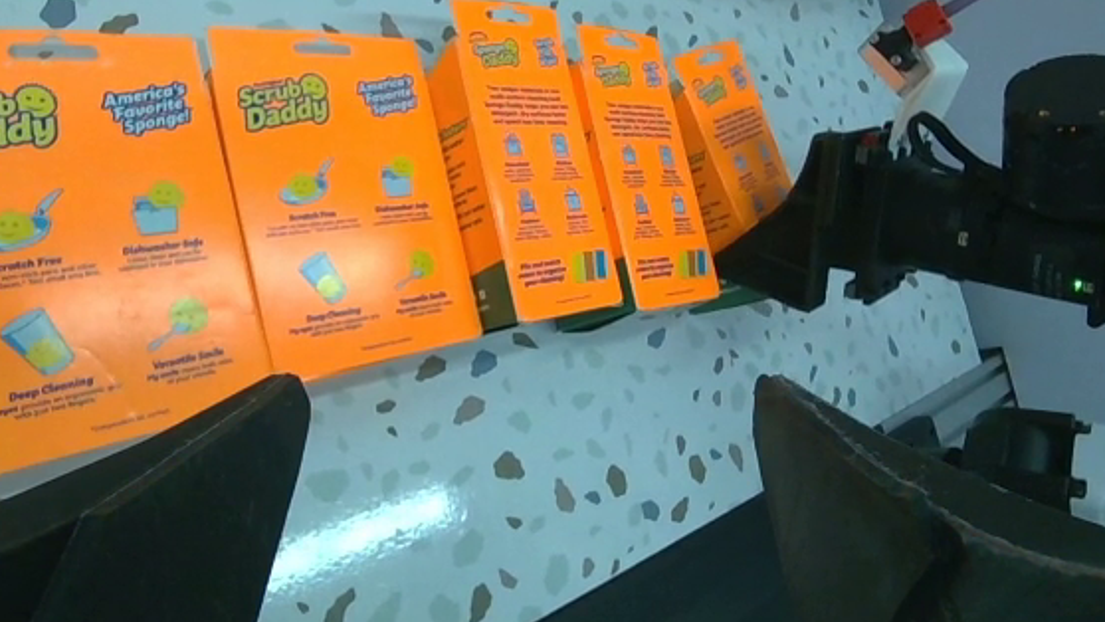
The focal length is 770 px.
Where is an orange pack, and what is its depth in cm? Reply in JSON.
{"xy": [92, 311], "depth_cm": 26.7}
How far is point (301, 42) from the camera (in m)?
0.342
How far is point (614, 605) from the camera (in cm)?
43.4
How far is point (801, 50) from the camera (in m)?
0.698
